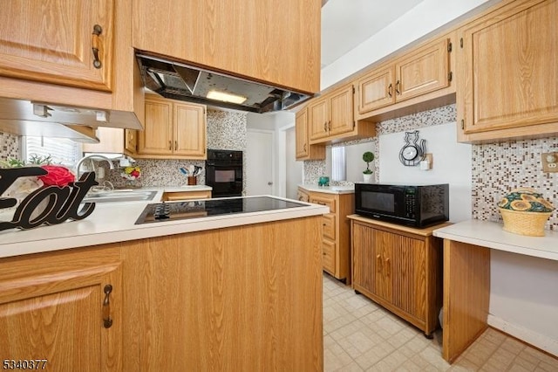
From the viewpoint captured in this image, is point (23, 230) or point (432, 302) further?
point (432, 302)

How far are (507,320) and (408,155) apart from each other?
56.3 inches

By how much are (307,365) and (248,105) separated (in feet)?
4.78

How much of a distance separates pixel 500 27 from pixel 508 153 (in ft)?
2.71

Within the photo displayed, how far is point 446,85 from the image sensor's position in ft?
5.10

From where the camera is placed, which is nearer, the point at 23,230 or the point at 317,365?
the point at 23,230

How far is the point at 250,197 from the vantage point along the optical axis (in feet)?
4.75

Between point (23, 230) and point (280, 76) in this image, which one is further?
point (280, 76)

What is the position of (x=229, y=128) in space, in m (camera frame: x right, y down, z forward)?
(-0.92, -1.06, 4.01)

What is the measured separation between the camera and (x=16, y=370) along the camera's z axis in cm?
54

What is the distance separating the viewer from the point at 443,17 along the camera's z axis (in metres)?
1.62

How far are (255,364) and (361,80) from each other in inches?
95.3

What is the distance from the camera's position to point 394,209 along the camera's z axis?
175 centimetres

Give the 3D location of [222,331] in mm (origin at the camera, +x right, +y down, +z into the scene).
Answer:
(-212, 546, 812)

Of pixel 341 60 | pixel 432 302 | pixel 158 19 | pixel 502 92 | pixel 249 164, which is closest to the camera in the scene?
pixel 158 19

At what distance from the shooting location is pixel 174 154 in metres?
3.14

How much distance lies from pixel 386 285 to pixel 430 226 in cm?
60

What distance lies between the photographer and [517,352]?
1.41 m

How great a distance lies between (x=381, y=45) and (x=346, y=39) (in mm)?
386

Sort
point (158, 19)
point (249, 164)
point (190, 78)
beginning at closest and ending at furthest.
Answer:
point (158, 19)
point (190, 78)
point (249, 164)

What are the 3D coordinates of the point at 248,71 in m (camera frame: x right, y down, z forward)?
(-0.13, -0.51, 0.96)

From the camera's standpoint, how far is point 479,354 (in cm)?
140

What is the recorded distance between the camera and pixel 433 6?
1673 mm
